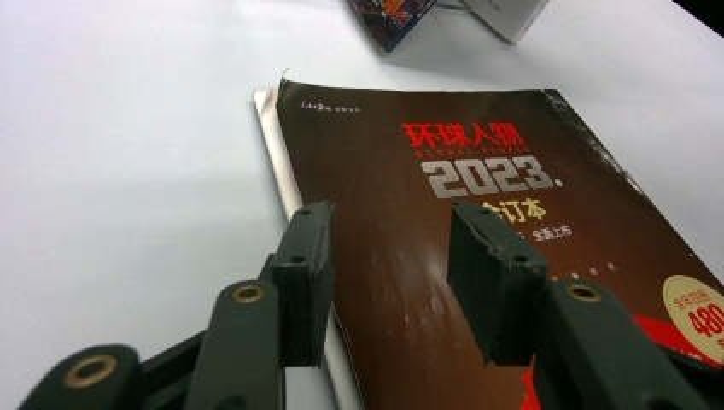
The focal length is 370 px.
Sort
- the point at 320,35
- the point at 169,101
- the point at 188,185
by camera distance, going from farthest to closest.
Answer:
the point at 320,35 → the point at 169,101 → the point at 188,185

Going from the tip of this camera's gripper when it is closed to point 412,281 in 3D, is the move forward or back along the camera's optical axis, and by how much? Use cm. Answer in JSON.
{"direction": "forward", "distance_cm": 3.2}

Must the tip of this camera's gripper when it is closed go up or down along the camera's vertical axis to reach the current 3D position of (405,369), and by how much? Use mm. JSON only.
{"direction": "down", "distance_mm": 48}

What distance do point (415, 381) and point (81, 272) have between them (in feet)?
0.38

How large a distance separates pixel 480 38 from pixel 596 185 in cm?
15.7

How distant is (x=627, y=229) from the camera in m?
0.20

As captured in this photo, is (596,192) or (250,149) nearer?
(250,149)

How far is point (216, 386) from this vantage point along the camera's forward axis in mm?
48

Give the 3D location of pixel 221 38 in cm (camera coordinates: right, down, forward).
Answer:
(-8.1, -9.6, 21.2)

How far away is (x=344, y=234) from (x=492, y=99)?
15.5 centimetres

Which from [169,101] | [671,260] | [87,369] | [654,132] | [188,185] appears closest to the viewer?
[87,369]

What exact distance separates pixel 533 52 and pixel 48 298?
35.3 centimetres

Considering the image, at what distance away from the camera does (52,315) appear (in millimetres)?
111

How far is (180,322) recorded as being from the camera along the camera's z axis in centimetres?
12.0

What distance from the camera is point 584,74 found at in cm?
31.5

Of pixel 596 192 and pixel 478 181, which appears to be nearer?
pixel 478 181

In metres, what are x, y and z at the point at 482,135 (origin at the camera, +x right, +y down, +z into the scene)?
(0.070, -0.041, 0.215)

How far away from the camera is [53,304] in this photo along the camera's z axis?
11.3cm

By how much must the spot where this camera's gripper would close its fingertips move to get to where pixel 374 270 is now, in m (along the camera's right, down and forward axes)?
(-0.004, 0.018, 0.030)

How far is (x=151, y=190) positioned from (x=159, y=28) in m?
0.11

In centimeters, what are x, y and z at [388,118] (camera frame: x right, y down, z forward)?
(1.5, -4.7, 20.1)

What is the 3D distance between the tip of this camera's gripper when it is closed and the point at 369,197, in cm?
5.3

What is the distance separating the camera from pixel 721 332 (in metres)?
0.17

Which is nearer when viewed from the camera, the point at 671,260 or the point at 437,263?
the point at 437,263

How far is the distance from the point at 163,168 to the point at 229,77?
6.8cm

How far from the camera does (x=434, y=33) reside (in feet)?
0.94

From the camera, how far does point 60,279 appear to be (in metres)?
0.12
